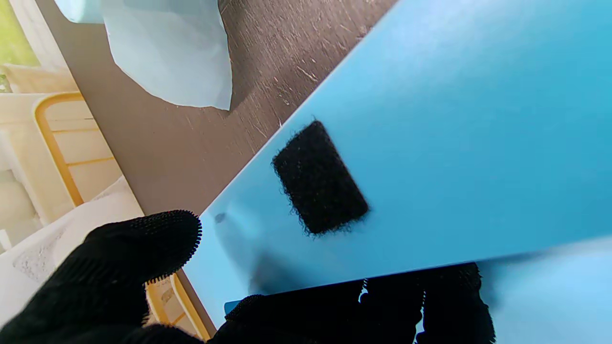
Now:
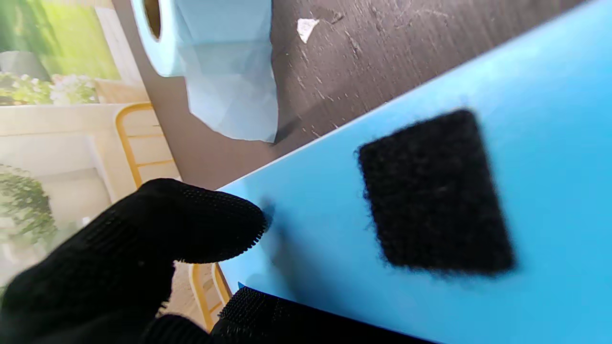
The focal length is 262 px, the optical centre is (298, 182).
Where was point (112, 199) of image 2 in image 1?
[35, 207]
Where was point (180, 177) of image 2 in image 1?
[123, 178]
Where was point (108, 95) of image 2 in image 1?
[24, 83]
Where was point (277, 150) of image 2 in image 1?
[232, 120]
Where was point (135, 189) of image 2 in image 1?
[66, 192]
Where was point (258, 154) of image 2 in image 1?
[212, 126]
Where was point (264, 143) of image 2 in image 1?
[217, 110]
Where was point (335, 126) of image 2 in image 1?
[303, 72]
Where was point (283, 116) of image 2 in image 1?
[237, 76]
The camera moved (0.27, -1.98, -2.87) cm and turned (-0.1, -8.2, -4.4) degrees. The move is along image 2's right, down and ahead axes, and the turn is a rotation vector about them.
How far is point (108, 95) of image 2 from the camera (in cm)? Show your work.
In image 1: (24, 83)
Lens distortion: too large to triangulate
Depth ≈ 44.3 cm
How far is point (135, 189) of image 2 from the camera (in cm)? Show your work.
In image 1: (66, 192)
Lens distortion: small
With the camera's turn undone = (66, 192) rotated by (0.1, 8.2, 4.4) degrees = (126, 176)
Parallax in y = 176 - 189 = -13 px
Pixels from centre = 176 - 182 = -6 px
Depth = (focal length × move down - pixels from centre × move ahead) / parallax = (262 × (-1.98) - (-6) × (-2.87)) / (-13) = (-518.76 - 17.22) / (-13) = -535.98 / (-13) = 41.2 cm
